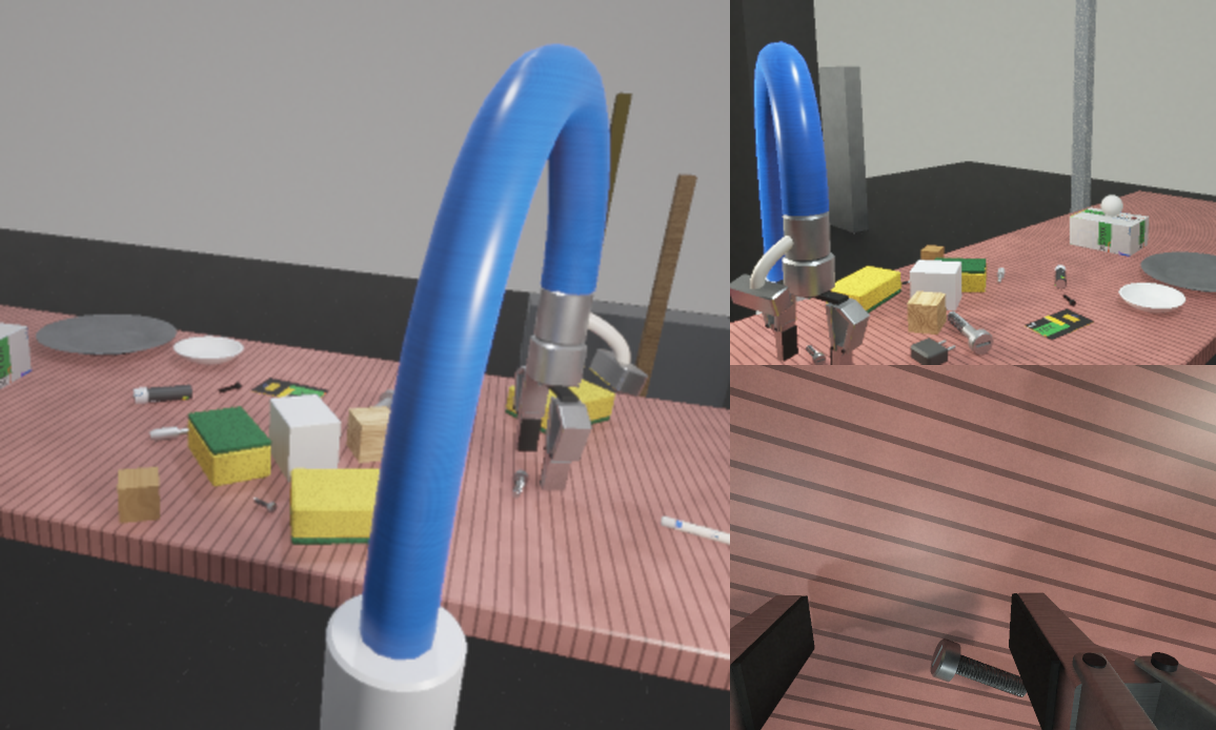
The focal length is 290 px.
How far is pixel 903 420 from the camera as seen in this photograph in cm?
9.7

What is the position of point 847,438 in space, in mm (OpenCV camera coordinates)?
(-45, -39, 95)

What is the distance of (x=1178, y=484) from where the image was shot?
0.12 m

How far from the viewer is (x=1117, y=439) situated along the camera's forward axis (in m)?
0.11

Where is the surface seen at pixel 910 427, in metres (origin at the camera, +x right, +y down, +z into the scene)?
(-0.023, -0.042, 0.098)

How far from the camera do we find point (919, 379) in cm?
9.5

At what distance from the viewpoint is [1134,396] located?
4.25 inches

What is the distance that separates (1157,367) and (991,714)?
0.15 metres

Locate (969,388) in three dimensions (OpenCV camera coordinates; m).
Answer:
(-0.002, -0.054, 0.098)

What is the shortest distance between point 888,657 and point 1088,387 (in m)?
0.13

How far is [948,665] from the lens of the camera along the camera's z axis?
4.29 inches

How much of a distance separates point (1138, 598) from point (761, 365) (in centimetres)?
16.6

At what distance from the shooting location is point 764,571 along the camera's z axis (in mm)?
103

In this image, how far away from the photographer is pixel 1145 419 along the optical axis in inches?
4.36

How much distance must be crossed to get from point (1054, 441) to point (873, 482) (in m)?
0.07

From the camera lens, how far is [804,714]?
12.2 centimetres
